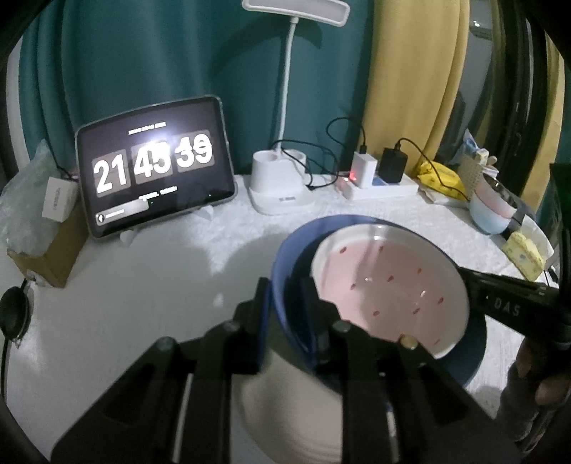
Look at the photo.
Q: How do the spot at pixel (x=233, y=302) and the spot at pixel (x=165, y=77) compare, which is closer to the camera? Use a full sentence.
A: For the spot at pixel (x=233, y=302) versus the spot at pixel (x=165, y=77), closer to the camera is the spot at pixel (x=233, y=302).
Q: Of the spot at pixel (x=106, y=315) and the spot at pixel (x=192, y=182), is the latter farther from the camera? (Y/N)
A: Y
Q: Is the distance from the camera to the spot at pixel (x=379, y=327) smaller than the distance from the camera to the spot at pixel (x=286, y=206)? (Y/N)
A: Y
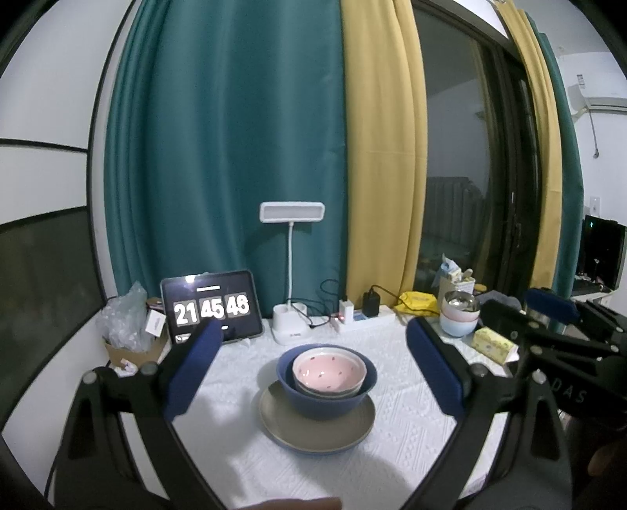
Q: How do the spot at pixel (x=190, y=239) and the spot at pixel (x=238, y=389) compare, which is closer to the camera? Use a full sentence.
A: For the spot at pixel (x=190, y=239) versus the spot at pixel (x=238, y=389), closer to the camera is the spot at pixel (x=238, y=389).
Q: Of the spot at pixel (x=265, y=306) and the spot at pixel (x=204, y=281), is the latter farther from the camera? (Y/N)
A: N
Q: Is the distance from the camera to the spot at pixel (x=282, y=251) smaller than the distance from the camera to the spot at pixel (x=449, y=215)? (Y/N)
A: Y
